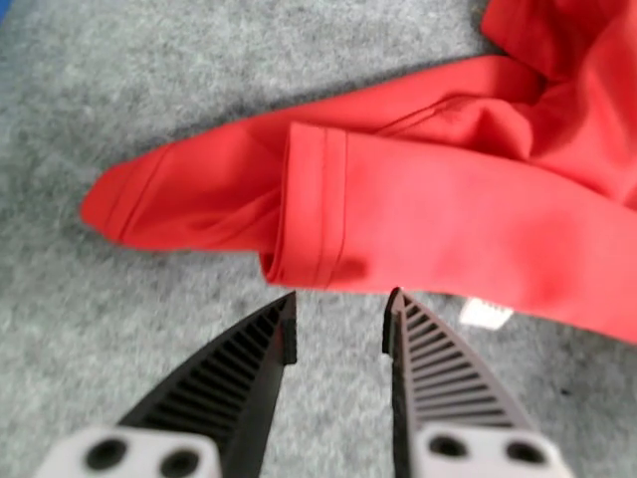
Quick one: the surface at [505, 149] or the surface at [569, 423], which is farther out from the camera?
[1] the surface at [505, 149]
[2] the surface at [569, 423]
2
Quick one: the surface at [251, 115] or the surface at [548, 217], which is farther out from the camera?
[1] the surface at [548, 217]
[2] the surface at [251, 115]
2
Quick one: the surface at [504, 425] or the surface at [551, 270], which is farther out from the camera?
[1] the surface at [504, 425]
[2] the surface at [551, 270]
2
